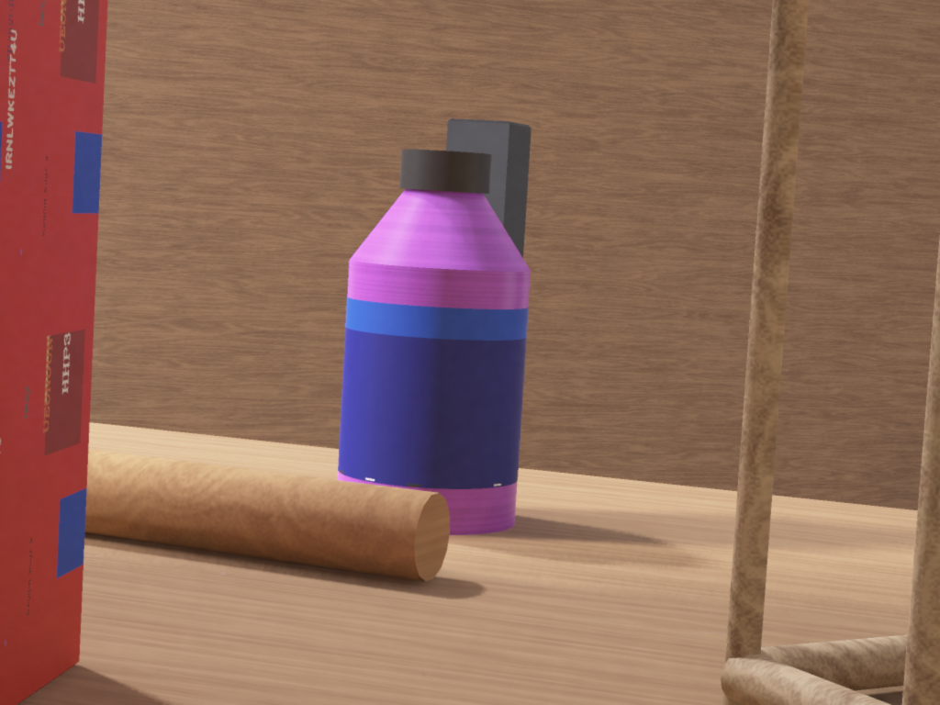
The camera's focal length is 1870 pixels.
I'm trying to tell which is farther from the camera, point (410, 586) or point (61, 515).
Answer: Point (410, 586) is further away.
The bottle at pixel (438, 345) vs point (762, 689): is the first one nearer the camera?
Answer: No.
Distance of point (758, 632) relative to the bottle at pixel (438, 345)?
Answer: Close to 212mm.
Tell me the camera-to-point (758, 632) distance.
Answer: Close to 407mm.
